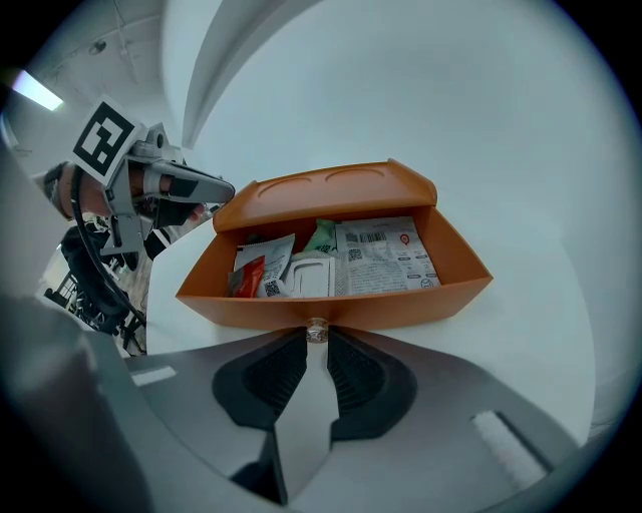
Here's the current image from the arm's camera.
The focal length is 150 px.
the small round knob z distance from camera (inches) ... 4
